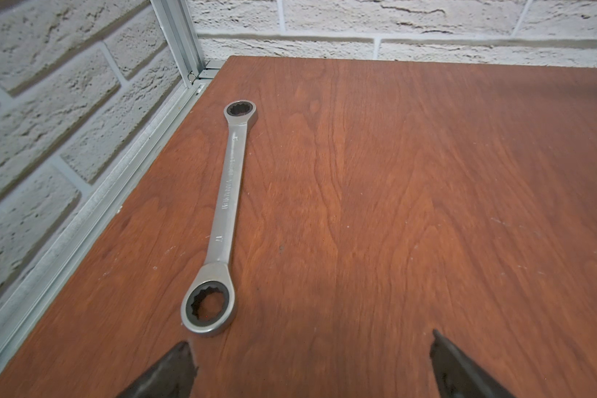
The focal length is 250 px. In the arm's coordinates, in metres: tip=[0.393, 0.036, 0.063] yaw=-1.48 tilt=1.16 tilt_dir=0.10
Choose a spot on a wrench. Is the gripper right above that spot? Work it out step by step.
Wrench: at (212, 281)
Spot straight below the gripper: (318, 371)
Offset right in the picture ≈ -0.068 m
Offset up in the picture ≈ 0.046 m
Picture right, in the arm's axes = (cos(yaw), sin(yaw)) = (cos(-1.48), sin(-1.48)) = (0.091, -0.996)
Picture up, in the arm's axes = (-sin(yaw), cos(yaw)) = (0.996, 0.091)
Move = offset right · picture right + offset up · picture up = -0.068 · (0.091, -0.996) + 0.046 · (0.996, 0.091) = (0.040, 0.072) m
New position = tip + move = (0.393, 0.036) + (0.040, 0.072) = (0.433, 0.108) m
Length of the move = √(0.040² + 0.072²) = 0.082 m
Lined up (within 0.02 m)? 0.082 ≥ 0.02, so no
